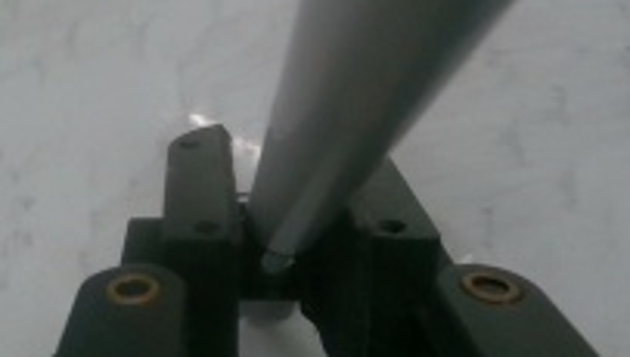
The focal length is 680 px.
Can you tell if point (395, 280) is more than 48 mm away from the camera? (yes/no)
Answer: Yes
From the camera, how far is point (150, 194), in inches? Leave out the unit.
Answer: 5.4
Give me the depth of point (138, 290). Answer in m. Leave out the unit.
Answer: 0.071
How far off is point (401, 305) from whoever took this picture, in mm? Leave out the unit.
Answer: 77
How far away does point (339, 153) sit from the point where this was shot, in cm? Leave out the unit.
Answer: 6.2
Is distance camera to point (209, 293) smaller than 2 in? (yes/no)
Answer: No
